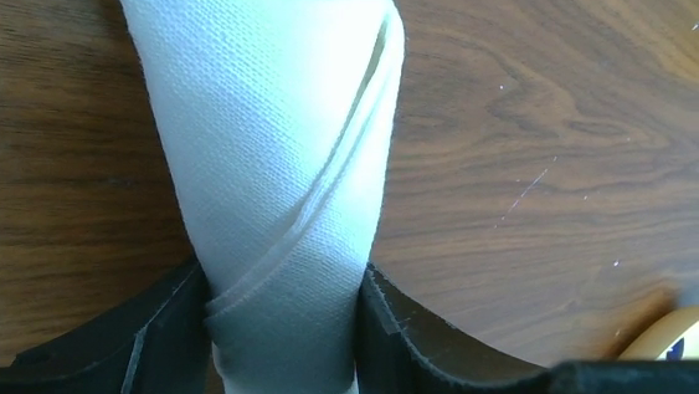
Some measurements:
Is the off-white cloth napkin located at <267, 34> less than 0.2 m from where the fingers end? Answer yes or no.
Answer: Yes
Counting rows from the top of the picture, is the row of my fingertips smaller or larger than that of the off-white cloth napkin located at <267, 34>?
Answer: Larger
